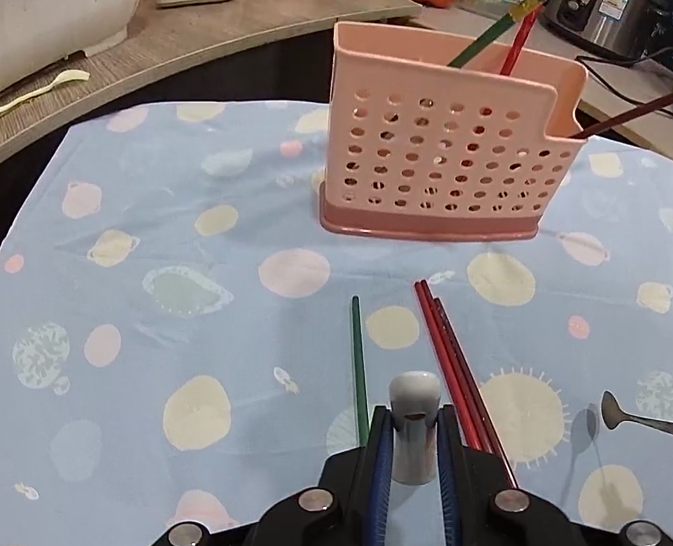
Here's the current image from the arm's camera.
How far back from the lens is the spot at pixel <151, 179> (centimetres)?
35.4 centimetres
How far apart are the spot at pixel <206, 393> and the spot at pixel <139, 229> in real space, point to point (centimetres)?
15.6 centimetres
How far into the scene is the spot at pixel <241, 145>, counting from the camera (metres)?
0.380 metres
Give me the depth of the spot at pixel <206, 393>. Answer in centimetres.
24.3 centimetres
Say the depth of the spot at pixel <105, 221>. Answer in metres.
0.327 metres
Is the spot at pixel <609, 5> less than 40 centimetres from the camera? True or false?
False
